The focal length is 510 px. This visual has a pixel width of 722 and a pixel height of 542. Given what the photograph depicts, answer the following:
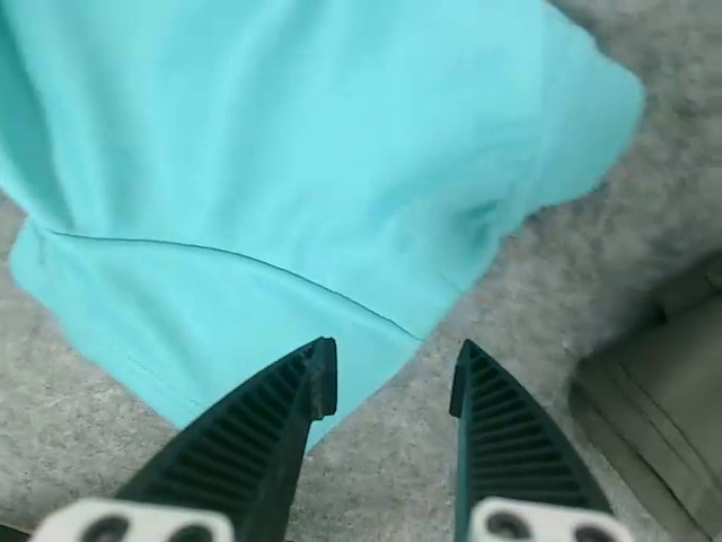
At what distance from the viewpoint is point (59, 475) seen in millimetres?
229

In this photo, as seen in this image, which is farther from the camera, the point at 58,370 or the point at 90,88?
the point at 58,370

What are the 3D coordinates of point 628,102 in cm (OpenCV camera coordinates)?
(9.3, -6.1, 18.5)

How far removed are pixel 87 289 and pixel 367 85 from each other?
0.441 ft

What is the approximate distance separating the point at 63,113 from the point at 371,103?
0.359 ft

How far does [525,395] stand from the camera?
10.6 centimetres

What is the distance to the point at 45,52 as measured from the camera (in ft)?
0.57

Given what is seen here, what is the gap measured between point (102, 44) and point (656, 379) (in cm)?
23.1

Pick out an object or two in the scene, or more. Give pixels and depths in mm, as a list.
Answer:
- teal shirt (282,181): 191 mm

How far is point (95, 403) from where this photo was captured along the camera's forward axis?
218 mm

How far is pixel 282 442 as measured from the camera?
0.10 metres

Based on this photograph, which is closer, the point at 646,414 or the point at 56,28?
the point at 56,28

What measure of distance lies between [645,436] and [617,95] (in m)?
0.13

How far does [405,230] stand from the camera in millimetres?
198

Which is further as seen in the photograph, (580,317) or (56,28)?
(580,317)

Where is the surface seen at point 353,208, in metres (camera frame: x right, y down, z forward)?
(-0.007, -0.024, 0.194)

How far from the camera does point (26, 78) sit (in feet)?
0.58

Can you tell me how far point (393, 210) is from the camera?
0.640 ft
